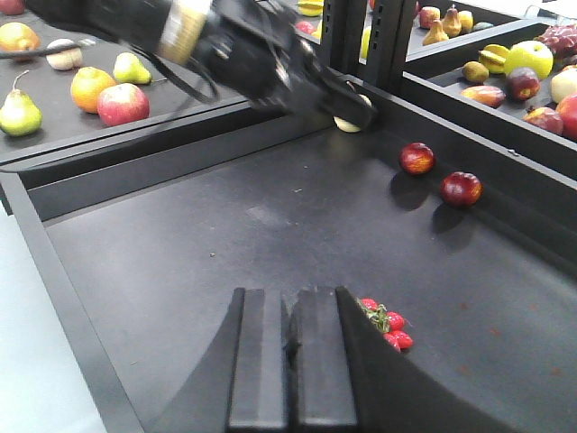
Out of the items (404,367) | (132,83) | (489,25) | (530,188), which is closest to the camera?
(404,367)

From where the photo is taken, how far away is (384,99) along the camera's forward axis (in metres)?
0.942

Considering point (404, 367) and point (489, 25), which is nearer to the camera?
point (404, 367)

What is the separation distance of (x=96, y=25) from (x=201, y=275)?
1.188 feet

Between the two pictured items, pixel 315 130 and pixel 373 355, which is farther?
pixel 315 130

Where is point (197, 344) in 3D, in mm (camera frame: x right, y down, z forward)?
(-105, 165, 521)

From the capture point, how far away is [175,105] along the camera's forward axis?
1019 mm

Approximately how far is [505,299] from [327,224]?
27.0 cm

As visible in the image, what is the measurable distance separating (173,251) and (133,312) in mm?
113

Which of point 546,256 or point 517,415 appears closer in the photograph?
point 517,415

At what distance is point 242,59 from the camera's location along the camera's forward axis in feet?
1.156

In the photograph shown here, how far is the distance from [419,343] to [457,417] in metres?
0.501

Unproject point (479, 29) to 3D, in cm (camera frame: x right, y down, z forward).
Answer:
(62.0, -56.5, 145.2)

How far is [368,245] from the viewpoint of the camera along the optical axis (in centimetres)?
67.4

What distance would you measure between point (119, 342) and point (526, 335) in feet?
1.611

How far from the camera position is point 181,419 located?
0.248 ft

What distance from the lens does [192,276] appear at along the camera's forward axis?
0.605 metres

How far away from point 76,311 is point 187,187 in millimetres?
335

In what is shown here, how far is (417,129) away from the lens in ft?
2.945

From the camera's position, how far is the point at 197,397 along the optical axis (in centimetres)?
8.1

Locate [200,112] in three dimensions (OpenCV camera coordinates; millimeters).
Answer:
(-166, -173, 844)

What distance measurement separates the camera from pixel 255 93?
1.261 feet

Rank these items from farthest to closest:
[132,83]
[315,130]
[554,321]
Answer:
[132,83]
[315,130]
[554,321]
